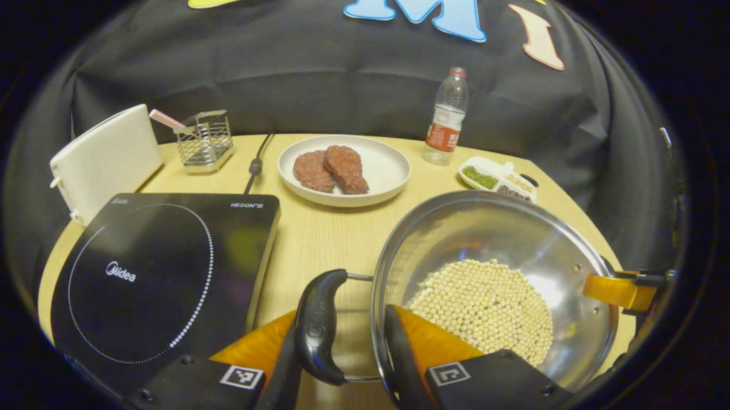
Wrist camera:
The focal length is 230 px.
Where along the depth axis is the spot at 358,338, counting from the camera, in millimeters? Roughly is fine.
That's 168 millimeters.

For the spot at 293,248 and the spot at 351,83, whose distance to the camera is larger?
I think the spot at 351,83.

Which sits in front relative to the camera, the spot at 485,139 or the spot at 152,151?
Closer: the spot at 152,151

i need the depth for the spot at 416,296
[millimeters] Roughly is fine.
Looks like 195 millimeters.

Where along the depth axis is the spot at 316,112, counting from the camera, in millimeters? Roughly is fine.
474 millimeters.

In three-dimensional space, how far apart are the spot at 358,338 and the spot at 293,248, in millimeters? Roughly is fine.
Roughly 129 millimeters.

